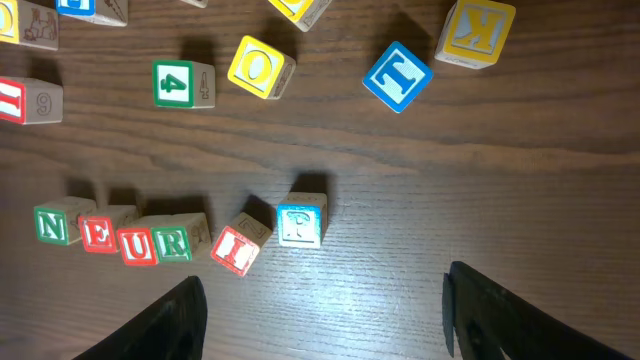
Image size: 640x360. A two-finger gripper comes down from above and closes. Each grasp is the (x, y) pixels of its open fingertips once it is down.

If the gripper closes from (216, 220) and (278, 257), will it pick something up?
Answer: Yes

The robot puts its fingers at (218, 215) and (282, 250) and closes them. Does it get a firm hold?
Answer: Yes

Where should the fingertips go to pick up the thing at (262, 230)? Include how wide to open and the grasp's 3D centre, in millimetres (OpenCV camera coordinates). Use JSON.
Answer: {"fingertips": [[219, 220], [275, 256]], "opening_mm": 52, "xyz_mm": [-54, 47, 255]}

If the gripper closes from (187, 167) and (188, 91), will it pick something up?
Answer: No

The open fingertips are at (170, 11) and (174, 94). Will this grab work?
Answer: No

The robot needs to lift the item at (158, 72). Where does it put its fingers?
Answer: [[191, 45], [192, 123]]

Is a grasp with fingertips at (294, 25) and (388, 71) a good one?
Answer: No

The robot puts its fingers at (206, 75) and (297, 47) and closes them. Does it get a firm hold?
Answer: No

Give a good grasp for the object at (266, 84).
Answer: [[251, 102], [286, 37]]

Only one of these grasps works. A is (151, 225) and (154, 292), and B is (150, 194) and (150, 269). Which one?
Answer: B

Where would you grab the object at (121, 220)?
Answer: [[153, 196], [161, 269]]

